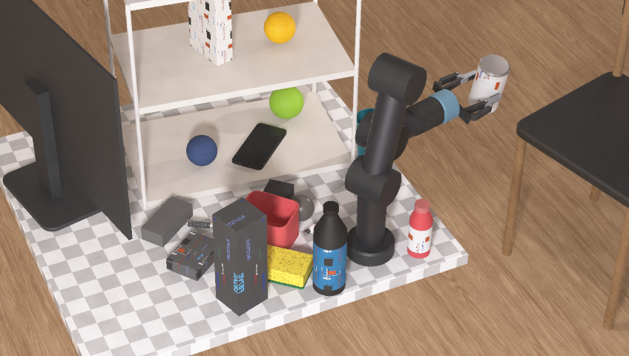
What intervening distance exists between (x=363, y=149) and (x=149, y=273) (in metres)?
0.551

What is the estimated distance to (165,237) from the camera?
2.779m

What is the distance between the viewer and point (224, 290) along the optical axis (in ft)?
8.647

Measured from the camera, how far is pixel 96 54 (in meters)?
4.731

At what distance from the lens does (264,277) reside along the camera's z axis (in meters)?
2.632

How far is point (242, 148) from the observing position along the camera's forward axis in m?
2.998

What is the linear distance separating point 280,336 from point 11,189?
1059 mm

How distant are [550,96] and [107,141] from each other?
233.1cm

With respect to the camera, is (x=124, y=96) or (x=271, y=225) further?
(x=124, y=96)

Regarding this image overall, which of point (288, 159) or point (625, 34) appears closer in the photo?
point (288, 159)

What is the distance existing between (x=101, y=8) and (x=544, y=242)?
6.183 feet

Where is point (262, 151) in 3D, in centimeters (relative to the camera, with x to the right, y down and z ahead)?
(-11.3, -5.7, 299.1)

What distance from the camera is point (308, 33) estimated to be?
292.7 cm

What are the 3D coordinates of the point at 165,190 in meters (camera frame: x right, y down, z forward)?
(-0.314, 0.026, 2.900)

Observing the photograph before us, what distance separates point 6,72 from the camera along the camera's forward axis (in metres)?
2.890

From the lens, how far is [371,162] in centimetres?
262.3

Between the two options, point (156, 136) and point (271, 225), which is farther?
point (156, 136)
